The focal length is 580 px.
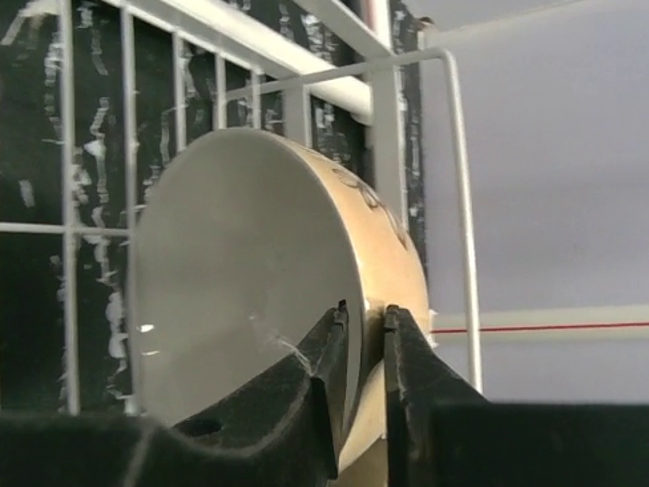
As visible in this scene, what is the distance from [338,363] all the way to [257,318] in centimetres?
8.9

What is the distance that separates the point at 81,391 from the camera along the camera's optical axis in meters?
0.246

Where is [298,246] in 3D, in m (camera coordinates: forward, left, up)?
(0.195, 0.008, -0.001)

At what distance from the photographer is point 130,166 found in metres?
0.276

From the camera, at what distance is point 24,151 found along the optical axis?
0.768 feet

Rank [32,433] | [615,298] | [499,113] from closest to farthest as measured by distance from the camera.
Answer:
[32,433], [615,298], [499,113]

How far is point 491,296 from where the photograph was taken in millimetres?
656

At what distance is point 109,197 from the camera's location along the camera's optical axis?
26.7 centimetres

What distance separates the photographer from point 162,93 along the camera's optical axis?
299 millimetres

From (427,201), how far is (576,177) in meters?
0.179

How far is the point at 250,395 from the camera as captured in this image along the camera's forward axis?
89 millimetres

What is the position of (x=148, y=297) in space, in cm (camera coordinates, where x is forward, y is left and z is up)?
(21.3, 6.2, -1.9)

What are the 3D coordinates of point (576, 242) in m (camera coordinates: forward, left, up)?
(0.613, -0.280, 0.001)

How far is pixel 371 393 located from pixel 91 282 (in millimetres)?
158

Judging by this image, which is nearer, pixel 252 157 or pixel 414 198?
pixel 252 157

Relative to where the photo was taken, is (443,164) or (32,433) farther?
(443,164)

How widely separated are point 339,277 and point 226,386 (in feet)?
0.187

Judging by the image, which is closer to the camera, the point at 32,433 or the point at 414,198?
the point at 32,433

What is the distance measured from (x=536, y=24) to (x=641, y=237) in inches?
11.20

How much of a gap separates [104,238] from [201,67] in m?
0.116

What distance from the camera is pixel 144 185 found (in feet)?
0.928

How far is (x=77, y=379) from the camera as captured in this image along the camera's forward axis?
0.804 ft

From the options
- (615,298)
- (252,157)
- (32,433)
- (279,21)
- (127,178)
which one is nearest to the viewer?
(32,433)
